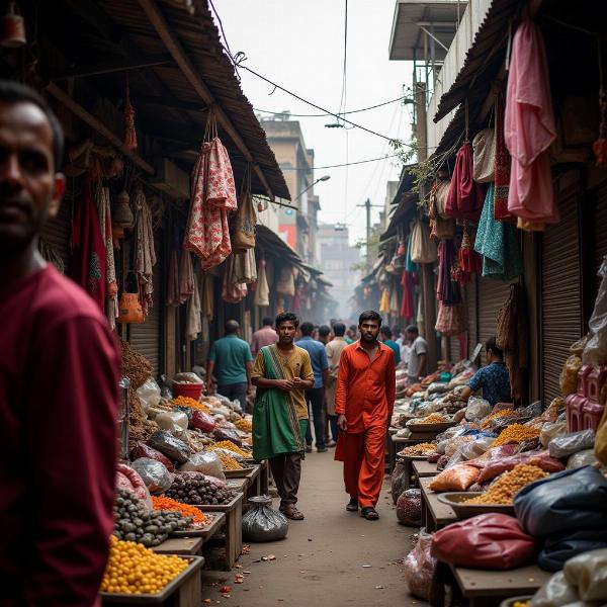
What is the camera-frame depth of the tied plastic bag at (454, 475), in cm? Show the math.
Opposite edges: (432, 478), (479, 476)
True size across the line of sight: about 36.7 cm
Apparent size = sqrt((479 - 432)^2 + (478 - 476)^2) = 47 px
Focal length: about 760 px
Depth = focal length * true size / apparent size = 760 * 36.7 / 47 = 593.4 cm
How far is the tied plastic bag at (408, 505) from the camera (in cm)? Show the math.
Opposite edges: (409, 488), (409, 527)
True size across the line of sight: about 39.5 cm
Apparent size = 527 - 488 = 39 px
Depth = focal length * true size / apparent size = 760 * 39.5 / 39 = 769.7 cm
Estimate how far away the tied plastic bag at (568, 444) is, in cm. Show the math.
Opposite edges: (548, 452), (594, 437)
True size across the line of sight: about 31.6 cm
Apparent size = sqrt((594 - 548)^2 + (452 - 437)^2) = 48 px
Depth = focal length * true size / apparent size = 760 * 31.6 / 48 = 500.3 cm
